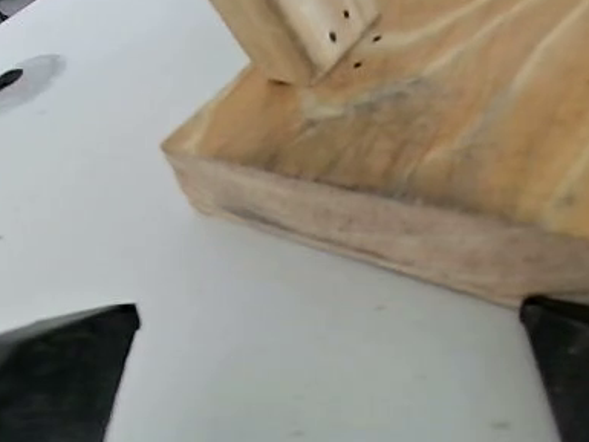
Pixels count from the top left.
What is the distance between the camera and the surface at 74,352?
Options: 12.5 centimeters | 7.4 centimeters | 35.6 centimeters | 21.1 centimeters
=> 7.4 centimeters
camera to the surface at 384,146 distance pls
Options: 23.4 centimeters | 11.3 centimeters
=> 11.3 centimeters
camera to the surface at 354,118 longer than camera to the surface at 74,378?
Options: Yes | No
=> Yes
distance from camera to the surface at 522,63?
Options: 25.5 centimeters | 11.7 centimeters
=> 11.7 centimeters
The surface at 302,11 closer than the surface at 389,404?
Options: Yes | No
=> No
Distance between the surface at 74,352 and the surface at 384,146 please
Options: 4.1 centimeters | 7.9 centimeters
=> 7.9 centimeters
